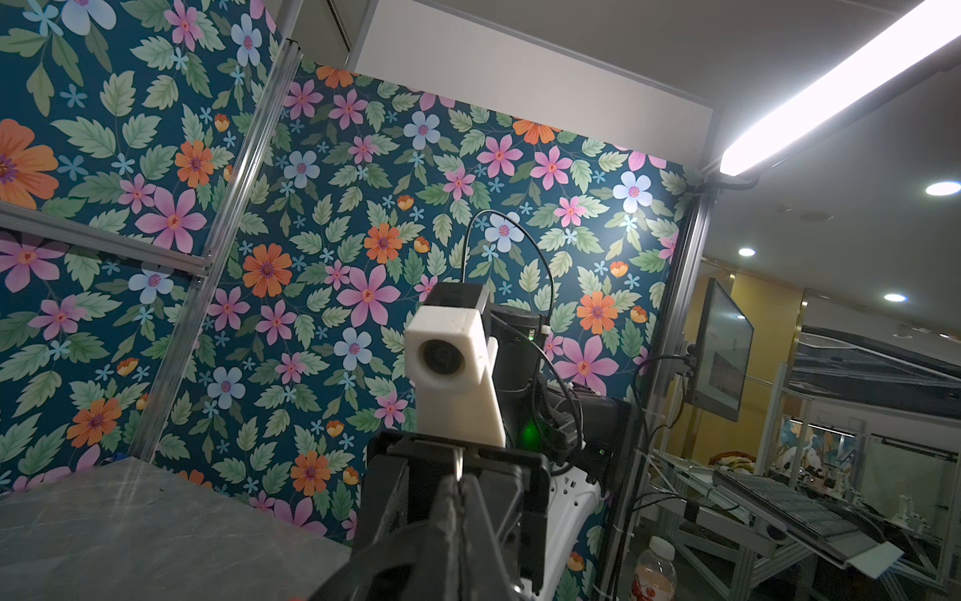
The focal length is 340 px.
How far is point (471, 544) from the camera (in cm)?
6.9
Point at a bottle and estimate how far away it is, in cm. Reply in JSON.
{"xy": [655, 579], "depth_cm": 61.1}
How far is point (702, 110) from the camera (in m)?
0.853
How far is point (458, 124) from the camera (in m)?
0.787
